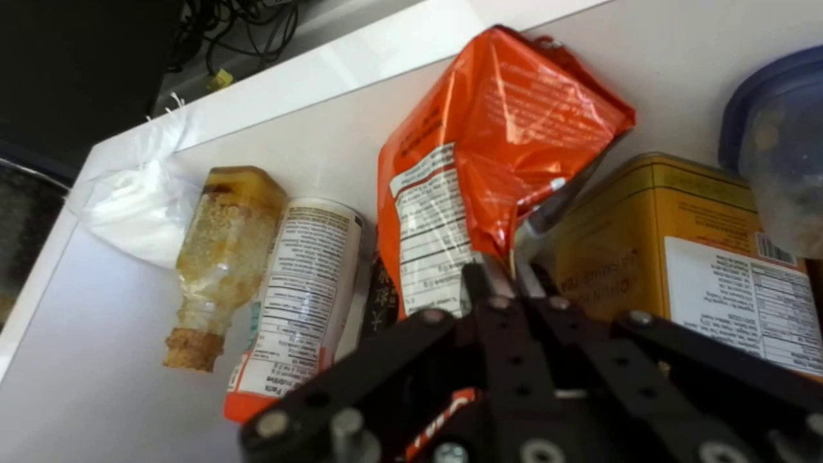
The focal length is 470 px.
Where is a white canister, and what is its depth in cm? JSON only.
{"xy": [299, 289], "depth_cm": 27.7}
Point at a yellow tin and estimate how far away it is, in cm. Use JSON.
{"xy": [701, 218], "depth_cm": 20.1}
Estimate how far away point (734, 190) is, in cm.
21.2
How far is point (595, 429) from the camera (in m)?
0.087
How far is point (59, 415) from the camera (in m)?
0.306
